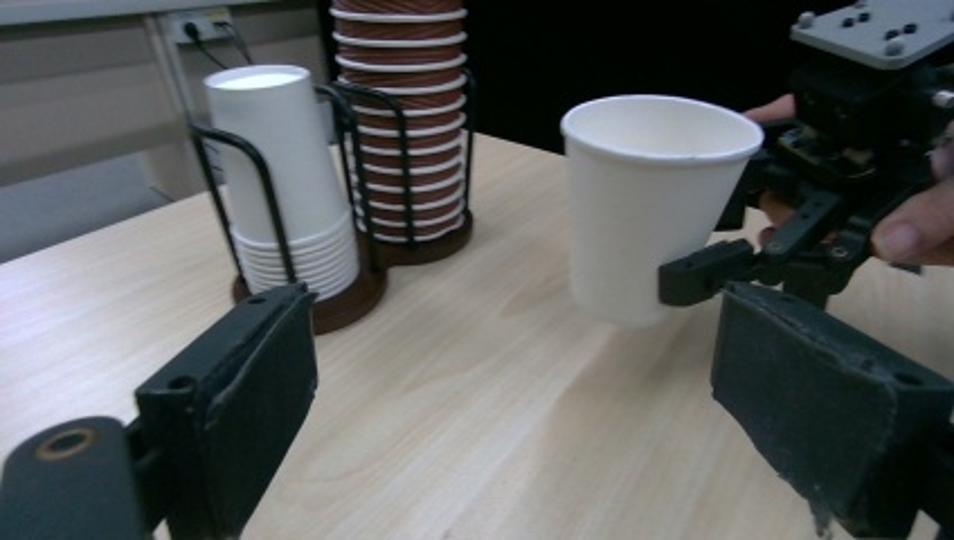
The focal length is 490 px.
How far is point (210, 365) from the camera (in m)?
0.065
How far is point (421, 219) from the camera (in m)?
0.367
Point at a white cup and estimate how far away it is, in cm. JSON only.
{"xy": [653, 194], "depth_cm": 19.1}
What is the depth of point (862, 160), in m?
0.211
